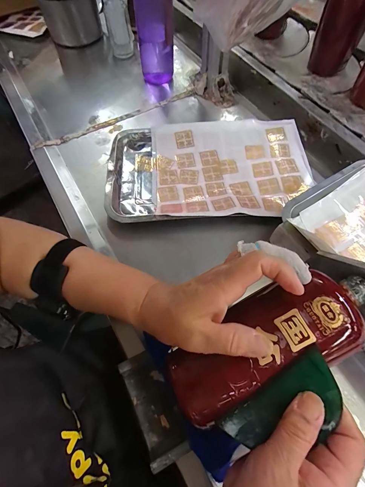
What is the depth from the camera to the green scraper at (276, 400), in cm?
19.3
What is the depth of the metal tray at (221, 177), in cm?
43.6
